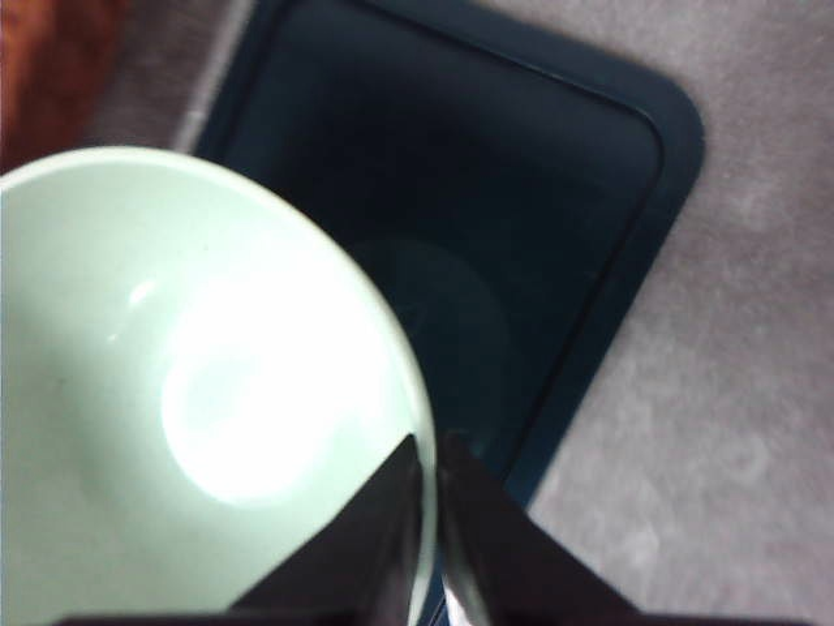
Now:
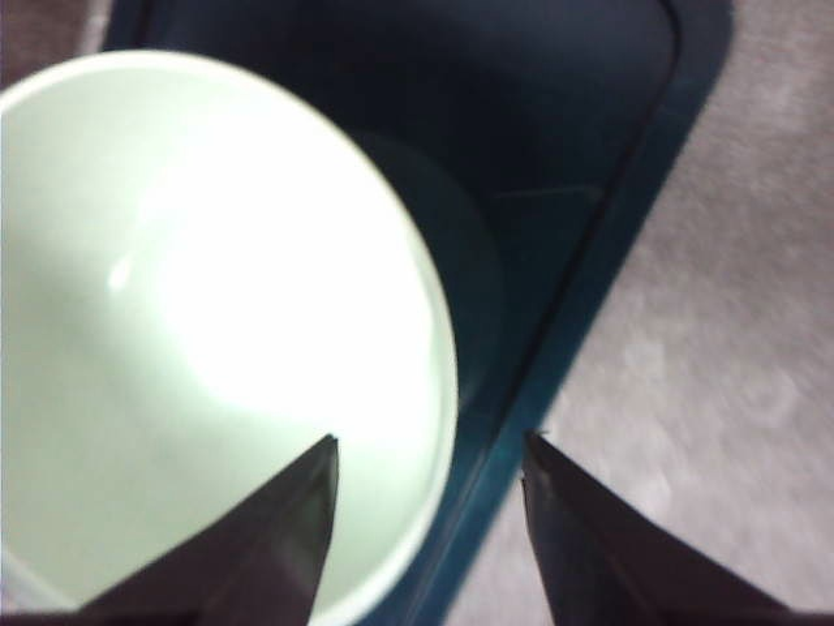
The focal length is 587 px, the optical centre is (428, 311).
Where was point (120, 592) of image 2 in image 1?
on the gripper
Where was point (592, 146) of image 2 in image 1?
[591, 236]
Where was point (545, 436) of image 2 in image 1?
[546, 486]
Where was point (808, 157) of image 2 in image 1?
[771, 253]
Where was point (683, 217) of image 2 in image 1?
[667, 297]
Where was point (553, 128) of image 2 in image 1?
[559, 220]
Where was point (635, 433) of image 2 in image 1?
[626, 485]
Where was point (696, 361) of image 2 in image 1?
[680, 422]
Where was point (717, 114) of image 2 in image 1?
[694, 215]
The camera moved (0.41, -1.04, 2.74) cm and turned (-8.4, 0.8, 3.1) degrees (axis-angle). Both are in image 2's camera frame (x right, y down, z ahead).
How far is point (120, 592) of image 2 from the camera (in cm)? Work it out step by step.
Match in image 1: it moves with the camera, so can't triangulate
Depth ≈ 7.1 cm
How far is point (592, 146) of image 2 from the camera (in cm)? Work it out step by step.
Match in image 1: (591, 236)
Lens distortion: small
With the camera's turn undone = (591, 236) rotated by (8.4, -0.8, -3.1) degrees = (580, 138)
Parallax in x = 580 − 592 = -12 px
Pixels from centre = 580 − 428 = 152 px
Depth = (focal length × move right − pixels from centre × move ahead) ÷ parallax = (587 × 0.41 − 152 × 2.74) ÷ (-12) = (240.67 − 416.48) ÷ (-12) = -175.81 ÷ (-12) = 14.7 cm
